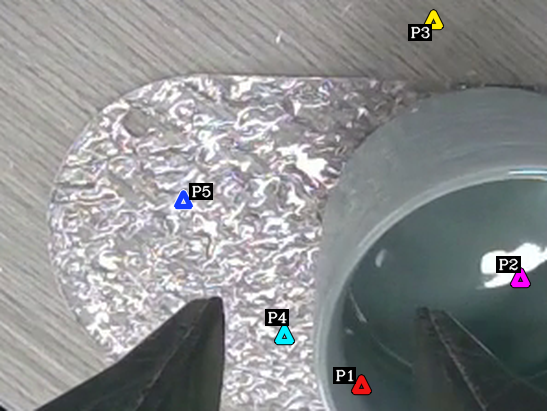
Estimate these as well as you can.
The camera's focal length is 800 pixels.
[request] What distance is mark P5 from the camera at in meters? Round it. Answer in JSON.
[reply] {"answer_m": 0.27}
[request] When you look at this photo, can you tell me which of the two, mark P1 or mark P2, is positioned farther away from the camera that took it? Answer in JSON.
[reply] {"answer": "mark P2"}
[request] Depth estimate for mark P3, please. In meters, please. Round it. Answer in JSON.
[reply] {"answer_m": 0.24}
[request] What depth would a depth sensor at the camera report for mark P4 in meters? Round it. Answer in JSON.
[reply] {"answer_m": 0.28}
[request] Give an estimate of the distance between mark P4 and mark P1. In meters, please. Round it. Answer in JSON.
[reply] {"answer_m": 0.07}
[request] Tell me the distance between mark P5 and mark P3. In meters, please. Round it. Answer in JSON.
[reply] {"answer_m": 0.10}
